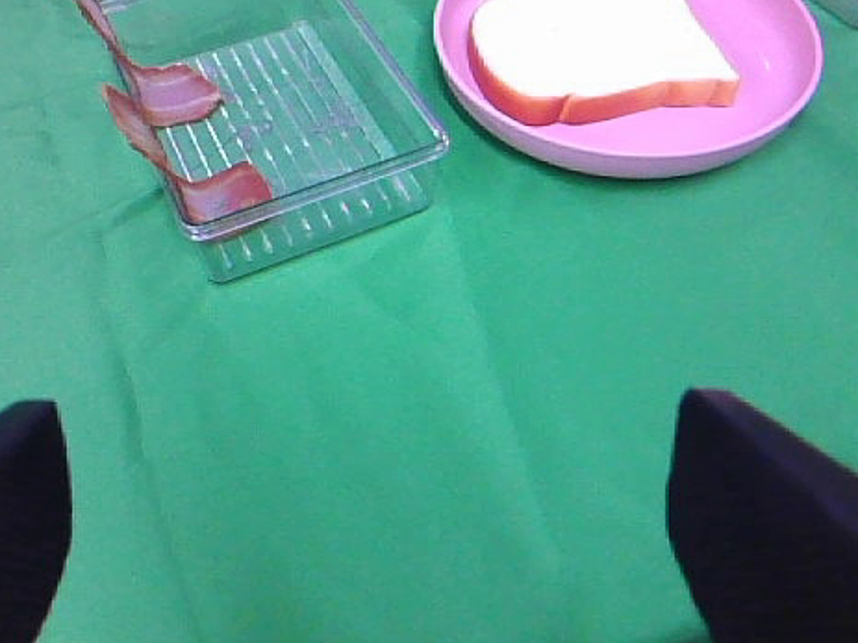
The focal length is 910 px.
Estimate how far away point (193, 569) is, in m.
0.356
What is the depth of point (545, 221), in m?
0.463
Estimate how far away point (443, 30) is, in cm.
52.5
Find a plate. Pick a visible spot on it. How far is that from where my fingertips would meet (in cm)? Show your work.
Where the fingertips would meet: pixel (364, 459), depth ≈ 12.1 cm
Plate: pixel (762, 26), depth ≈ 53.4 cm
Ahead = object depth − fingertip depth = 53.4 − 12.1 = 41.3 cm
Right of the fingertips ≈ 23.0 cm
Down from the fingertips ≈ -14.3 cm
Total distance = √(ahead² + right² + down²) = √(41.3² + 23.0² + (-14.3)²) = 49.4 cm
